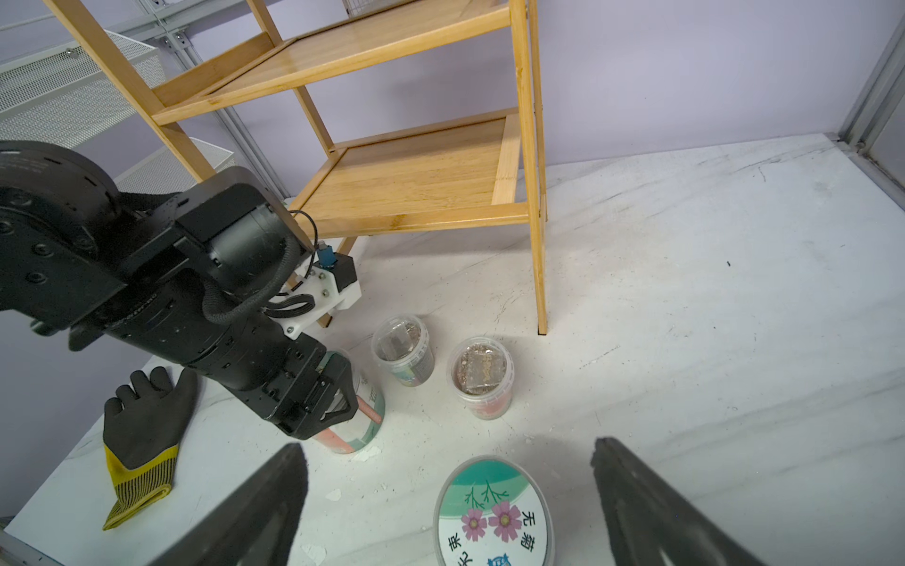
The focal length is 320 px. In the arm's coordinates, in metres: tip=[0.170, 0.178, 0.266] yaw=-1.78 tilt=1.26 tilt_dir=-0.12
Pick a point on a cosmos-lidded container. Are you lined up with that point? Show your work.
Cosmos-lidded container: pixel (492, 514)
Where the gripper would land if it went straight down: (520, 546)
Gap right in the image ≈ -0.017 m
Gap up in the image ≈ 0.017 m
Image right, in the arm's axes = (cos(yaw), sin(yaw)) = (cos(-1.78), sin(-1.78)) = (-0.208, -0.978)
Image up, in the arm's axes = (-sin(yaw), cos(yaw)) = (0.978, -0.208)
Move = gap right × image right + gap up × image up = -0.017 × (-0.208, -0.978) + 0.017 × (0.978, -0.208) = (0.020, 0.013) m
Goal = tip + move = (0.170, 0.178) + (0.020, 0.013) = (0.190, 0.191) m
Distance to move = √(0.020² + 0.013²) = 0.024 m
Lined up (within 0.02 m)? 0.024 ≥ 0.02, so no
